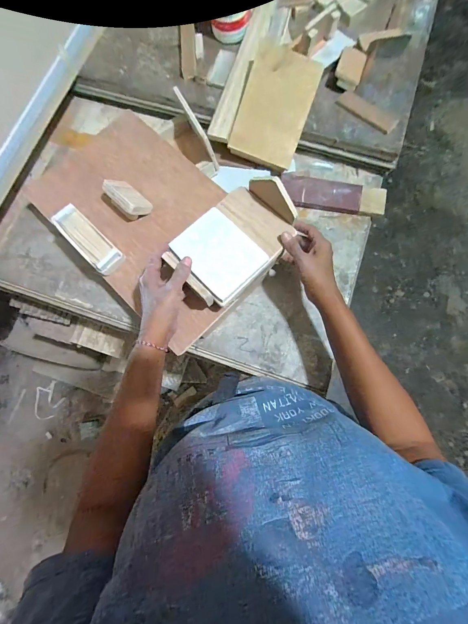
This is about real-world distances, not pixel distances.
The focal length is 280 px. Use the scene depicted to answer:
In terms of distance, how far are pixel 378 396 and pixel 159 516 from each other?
0.274m

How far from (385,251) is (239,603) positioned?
151.1 centimetres

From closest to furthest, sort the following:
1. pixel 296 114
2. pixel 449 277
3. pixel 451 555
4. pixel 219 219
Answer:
1. pixel 451 555
2. pixel 219 219
3. pixel 296 114
4. pixel 449 277

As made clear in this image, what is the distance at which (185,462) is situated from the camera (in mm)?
239

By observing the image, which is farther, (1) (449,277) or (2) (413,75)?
(1) (449,277)

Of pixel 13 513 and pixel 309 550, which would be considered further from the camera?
pixel 13 513

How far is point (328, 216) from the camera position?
1.825 ft

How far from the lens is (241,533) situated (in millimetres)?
189

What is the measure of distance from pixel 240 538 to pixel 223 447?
7.4 centimetres

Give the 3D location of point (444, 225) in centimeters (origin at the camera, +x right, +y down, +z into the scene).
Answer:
(111.8, -46.0, 150.8)

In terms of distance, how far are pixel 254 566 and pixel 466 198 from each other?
2004mm

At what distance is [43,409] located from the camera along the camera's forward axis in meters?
1.357

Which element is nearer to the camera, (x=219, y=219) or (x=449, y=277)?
(x=219, y=219)

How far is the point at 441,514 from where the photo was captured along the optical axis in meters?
0.203

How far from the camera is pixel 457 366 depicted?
1328 mm

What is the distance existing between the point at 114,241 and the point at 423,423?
19.90 inches

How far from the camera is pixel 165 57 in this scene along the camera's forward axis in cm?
58.8

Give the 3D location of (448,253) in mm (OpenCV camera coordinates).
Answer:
(1115, -304, 1474)

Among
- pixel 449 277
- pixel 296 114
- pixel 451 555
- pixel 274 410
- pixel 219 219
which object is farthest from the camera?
pixel 449 277

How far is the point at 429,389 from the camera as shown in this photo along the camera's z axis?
1258 millimetres

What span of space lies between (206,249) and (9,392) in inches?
56.62

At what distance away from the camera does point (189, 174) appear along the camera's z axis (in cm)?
51.0

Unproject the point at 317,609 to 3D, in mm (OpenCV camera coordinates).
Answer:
(45, 160, 152)
